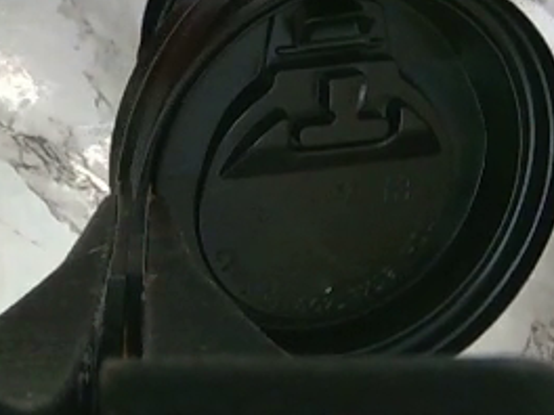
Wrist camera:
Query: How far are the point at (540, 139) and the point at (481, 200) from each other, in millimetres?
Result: 18
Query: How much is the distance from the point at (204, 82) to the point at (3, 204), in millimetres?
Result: 113
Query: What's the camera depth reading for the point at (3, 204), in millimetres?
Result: 249
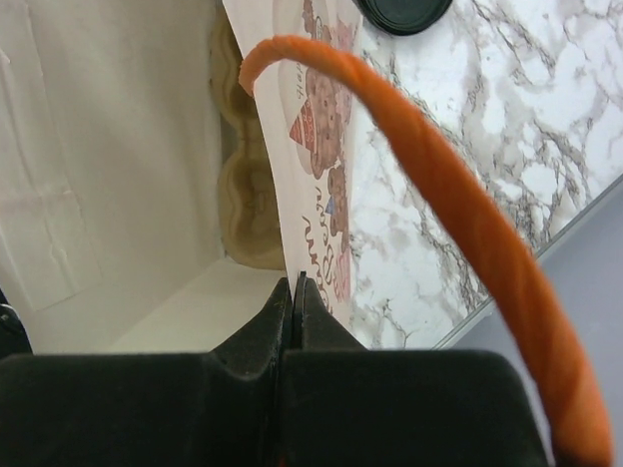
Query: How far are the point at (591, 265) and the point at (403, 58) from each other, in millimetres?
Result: 340
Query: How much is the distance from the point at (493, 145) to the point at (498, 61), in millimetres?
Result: 91
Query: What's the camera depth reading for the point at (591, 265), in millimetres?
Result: 473
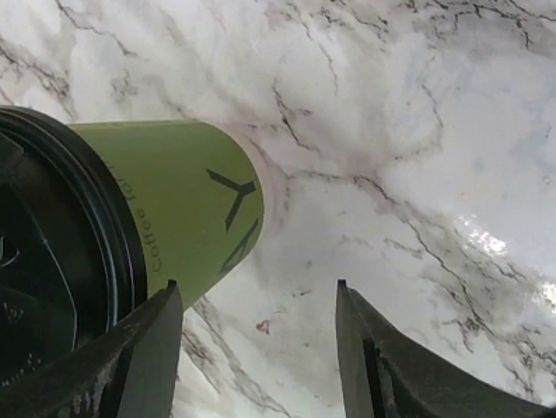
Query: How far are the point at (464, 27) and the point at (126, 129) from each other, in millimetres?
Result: 116
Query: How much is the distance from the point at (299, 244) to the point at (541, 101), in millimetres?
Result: 109
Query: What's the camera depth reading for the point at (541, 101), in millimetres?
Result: 178
